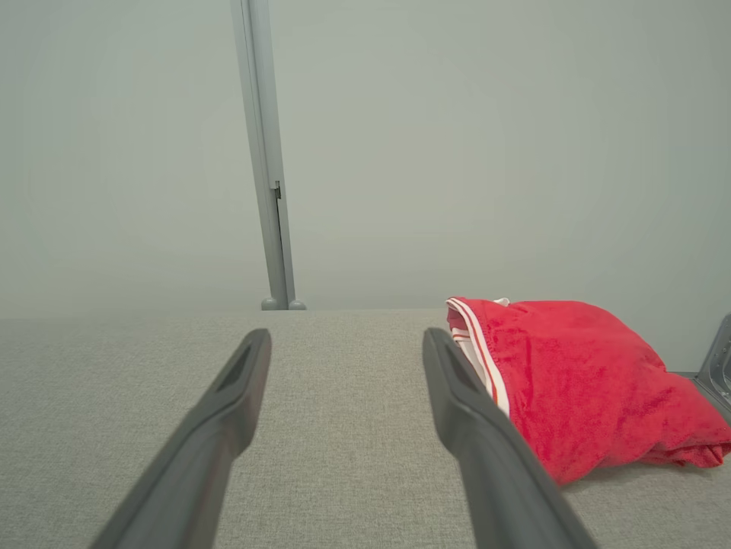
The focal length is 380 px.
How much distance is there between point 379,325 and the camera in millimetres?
496

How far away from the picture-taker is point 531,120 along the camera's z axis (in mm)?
714

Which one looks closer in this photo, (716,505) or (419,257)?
(716,505)

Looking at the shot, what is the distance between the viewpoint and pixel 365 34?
0.663 meters

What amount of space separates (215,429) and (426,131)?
2.386 ft

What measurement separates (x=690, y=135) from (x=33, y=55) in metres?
1.221

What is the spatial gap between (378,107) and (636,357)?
567 mm

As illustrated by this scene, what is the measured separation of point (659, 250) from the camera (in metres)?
0.802

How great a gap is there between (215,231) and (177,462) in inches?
31.83

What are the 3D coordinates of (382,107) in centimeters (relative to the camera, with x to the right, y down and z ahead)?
(2.7, -30.1, 70.4)

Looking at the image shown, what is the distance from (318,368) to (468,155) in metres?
0.529

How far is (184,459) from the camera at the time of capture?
2.43 inches

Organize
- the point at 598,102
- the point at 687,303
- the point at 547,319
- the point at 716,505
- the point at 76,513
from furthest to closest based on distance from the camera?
the point at 687,303 → the point at 598,102 → the point at 547,319 → the point at 716,505 → the point at 76,513

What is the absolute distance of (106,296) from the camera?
0.852 meters

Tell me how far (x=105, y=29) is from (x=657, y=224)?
1.106 metres

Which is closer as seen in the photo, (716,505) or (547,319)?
(716,505)

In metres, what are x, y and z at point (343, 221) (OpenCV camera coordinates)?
(-0.051, -0.109, 0.782)

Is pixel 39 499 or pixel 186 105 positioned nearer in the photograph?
pixel 39 499

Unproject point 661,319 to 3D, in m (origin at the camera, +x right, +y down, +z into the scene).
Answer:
(0.654, 0.100, 0.863)

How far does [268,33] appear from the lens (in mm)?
663

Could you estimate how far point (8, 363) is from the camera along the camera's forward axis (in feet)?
1.311

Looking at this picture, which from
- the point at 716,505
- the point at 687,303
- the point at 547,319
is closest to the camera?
the point at 716,505

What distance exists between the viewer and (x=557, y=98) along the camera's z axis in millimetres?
701
